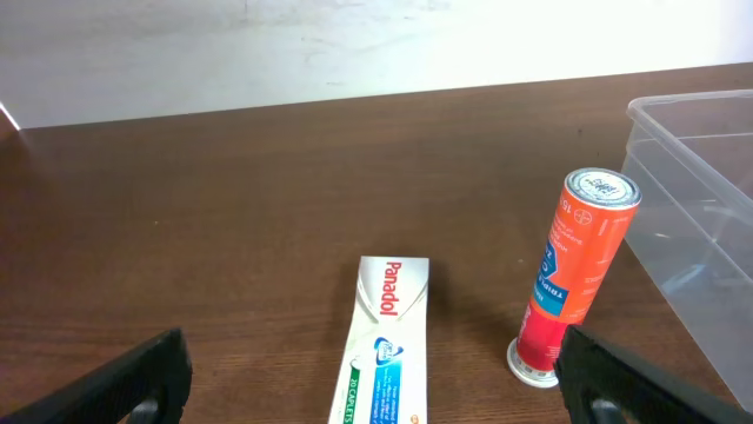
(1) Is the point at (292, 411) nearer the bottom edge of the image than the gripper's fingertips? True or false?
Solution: True.
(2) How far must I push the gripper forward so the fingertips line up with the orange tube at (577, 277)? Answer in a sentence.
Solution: The approach depth from the fingertips to the orange tube at (577, 277) is about 0.068 m.
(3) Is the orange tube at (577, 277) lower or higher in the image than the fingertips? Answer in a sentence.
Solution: The orange tube at (577, 277) is higher in the image.
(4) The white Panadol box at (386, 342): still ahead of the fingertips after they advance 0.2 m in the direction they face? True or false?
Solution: false
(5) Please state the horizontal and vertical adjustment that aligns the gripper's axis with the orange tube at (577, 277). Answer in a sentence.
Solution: It's 0.089 m to the right and 0.028 m down in the gripper's frame.
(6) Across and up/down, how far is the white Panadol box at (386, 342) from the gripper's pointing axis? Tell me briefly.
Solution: You'd move 0.006 m to the right and 0.096 m down.
